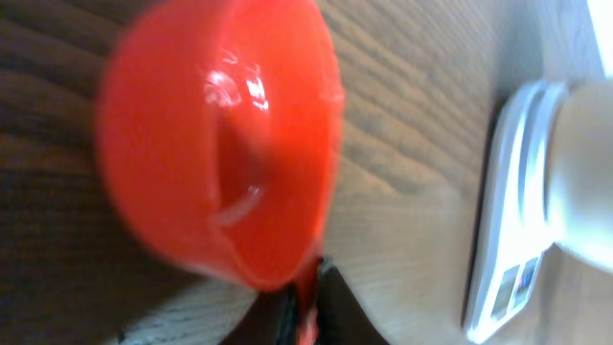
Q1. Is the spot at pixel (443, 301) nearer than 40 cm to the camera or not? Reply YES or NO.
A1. YES

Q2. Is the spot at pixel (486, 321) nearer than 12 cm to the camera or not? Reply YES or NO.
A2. NO

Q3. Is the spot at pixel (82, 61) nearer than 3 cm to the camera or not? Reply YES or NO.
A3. NO

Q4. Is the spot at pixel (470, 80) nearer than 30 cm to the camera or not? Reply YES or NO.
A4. YES

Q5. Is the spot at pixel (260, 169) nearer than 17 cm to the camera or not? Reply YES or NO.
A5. YES

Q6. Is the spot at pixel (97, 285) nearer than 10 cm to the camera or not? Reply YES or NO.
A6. YES

